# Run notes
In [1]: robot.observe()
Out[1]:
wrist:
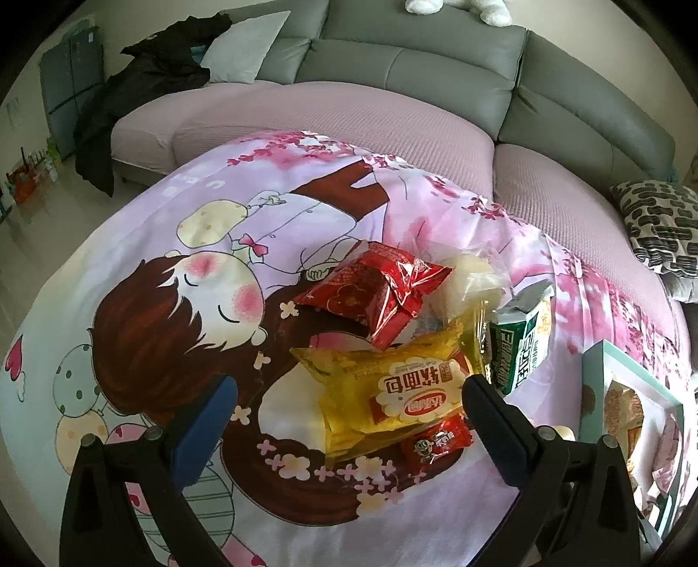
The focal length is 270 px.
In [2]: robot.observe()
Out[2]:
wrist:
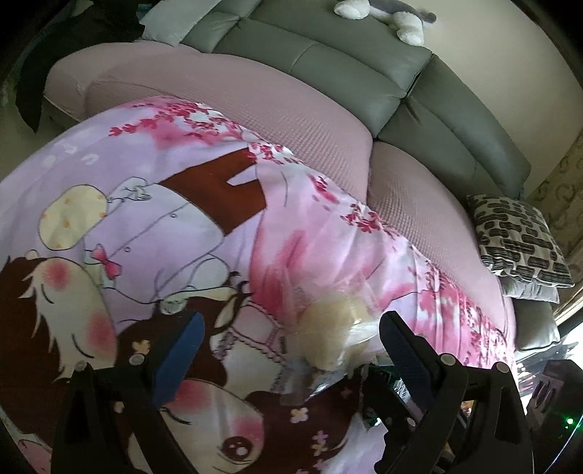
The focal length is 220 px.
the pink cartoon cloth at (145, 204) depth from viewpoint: 14.0 centimeters
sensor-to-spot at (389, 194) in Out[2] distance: 40.3 centimeters
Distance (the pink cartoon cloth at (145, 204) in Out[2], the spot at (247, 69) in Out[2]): 58.8 centimeters
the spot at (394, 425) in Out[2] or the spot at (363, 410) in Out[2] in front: The spot at (394, 425) in Out[2]
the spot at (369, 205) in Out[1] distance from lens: 23.9 centimeters
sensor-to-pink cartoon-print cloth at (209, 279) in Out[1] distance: 17.9 centimeters
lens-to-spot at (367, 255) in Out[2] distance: 22.9 centimeters
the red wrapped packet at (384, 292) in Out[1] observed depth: 14.1 centimeters
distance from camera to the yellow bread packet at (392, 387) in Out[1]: 11.3 centimeters
